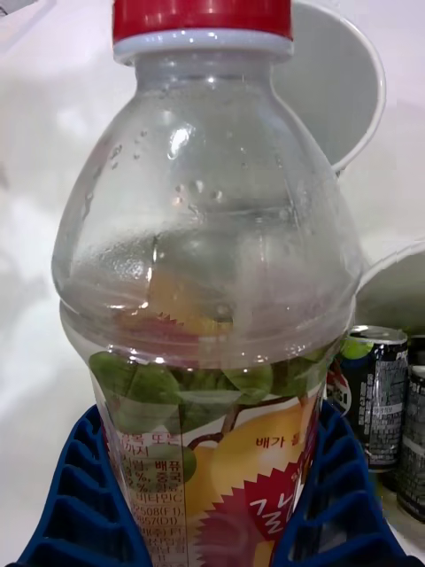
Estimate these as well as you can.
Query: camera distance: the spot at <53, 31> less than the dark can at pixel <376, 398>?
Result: no
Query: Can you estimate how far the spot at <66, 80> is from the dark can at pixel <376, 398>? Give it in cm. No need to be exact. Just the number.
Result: 68
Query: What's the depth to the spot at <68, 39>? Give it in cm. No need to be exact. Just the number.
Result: 64
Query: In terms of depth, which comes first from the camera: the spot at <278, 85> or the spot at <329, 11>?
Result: spot at <329, 11>
